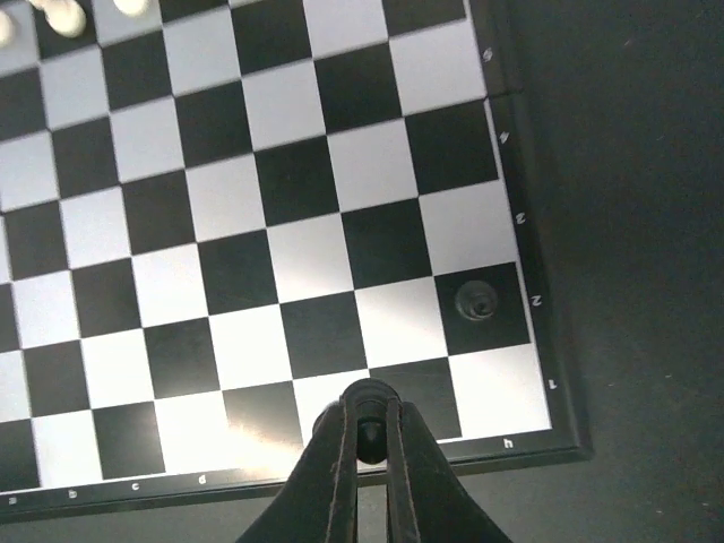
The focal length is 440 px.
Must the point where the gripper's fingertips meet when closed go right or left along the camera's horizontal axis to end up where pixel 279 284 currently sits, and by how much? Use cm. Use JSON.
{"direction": "left", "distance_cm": 3.4}

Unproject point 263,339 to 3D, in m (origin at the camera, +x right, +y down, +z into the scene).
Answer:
(-0.039, 0.027, 0.181)

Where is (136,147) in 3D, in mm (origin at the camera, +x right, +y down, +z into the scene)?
(-96, -55, 192)

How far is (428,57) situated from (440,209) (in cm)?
6.0

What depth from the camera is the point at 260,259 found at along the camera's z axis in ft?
0.597

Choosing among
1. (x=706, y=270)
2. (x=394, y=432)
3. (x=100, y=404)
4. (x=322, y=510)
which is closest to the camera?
(x=322, y=510)

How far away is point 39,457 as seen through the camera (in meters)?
0.198

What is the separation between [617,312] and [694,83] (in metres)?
0.094

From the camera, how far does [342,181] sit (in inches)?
6.97

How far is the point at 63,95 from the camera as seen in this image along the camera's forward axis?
19.8 centimetres

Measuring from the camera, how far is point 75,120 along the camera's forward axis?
0.645 ft

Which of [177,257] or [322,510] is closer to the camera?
[322,510]

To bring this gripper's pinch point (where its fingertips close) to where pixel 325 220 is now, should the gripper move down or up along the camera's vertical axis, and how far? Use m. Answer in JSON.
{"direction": "up", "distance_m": 0.054}

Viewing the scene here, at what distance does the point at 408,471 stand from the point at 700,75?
0.644ft

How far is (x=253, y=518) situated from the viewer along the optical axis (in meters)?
0.191

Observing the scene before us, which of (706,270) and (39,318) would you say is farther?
(39,318)

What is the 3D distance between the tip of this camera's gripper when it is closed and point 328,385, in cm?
8.3

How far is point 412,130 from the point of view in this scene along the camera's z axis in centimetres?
17.3

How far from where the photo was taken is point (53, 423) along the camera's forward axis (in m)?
0.197

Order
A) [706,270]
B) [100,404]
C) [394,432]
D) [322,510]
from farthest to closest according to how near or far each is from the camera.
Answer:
1. [100,404]
2. [706,270]
3. [394,432]
4. [322,510]

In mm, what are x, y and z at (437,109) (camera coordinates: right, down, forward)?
(31, -64, 172)

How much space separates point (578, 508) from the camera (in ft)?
0.578

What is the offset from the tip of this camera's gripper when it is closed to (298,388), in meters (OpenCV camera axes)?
(-0.027, 0.013, 0.083)

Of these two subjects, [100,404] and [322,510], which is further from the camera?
[100,404]

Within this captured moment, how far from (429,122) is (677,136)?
0.320 feet

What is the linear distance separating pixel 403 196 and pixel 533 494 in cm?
13.2

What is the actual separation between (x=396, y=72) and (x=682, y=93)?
112 mm
